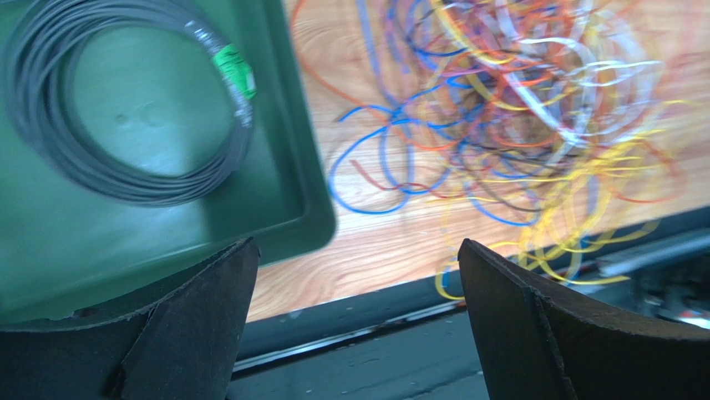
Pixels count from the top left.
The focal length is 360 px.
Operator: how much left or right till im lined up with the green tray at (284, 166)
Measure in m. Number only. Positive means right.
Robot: -0.051
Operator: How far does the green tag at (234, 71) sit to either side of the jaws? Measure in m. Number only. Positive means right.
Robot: -0.074
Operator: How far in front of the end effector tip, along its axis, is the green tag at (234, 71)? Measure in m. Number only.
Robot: 0.112
